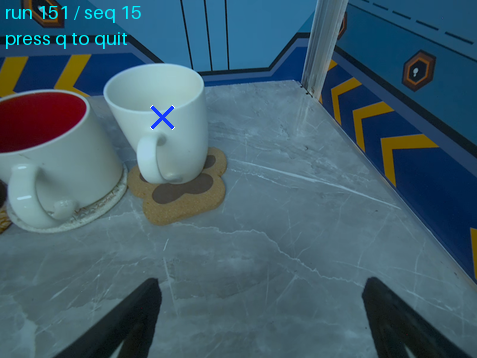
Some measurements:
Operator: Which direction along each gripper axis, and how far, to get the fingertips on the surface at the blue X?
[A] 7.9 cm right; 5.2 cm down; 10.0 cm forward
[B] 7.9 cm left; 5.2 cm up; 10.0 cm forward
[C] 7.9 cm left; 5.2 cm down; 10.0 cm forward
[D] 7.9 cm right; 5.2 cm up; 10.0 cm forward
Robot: [B] 7.9 cm left; 5.2 cm up; 10.0 cm forward
